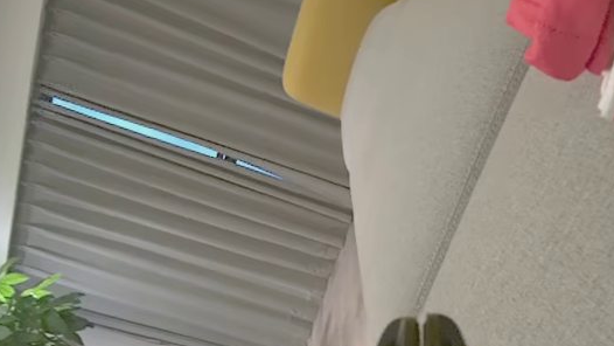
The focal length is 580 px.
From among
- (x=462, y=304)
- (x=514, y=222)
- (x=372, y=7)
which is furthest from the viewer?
(x=372, y=7)

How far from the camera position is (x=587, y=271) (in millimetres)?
211

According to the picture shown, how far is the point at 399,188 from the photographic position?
72.6cm

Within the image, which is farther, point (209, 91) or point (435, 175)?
point (209, 91)

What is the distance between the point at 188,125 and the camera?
3.889 metres

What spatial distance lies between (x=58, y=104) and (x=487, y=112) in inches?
147.33

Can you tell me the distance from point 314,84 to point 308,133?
3.219 ft

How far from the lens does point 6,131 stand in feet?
12.894

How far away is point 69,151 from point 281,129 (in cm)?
132.7

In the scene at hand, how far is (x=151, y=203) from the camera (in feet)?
13.217

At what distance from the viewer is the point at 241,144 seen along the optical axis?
3897 mm

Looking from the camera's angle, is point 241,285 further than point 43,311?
Yes

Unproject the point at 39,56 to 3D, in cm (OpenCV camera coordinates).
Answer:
(-153.4, -64.5, 385.2)

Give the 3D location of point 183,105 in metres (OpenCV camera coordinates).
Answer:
(-0.733, -0.389, 3.863)

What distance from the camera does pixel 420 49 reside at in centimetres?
97.7

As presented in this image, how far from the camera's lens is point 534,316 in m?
0.238

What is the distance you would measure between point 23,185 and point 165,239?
90.6 centimetres
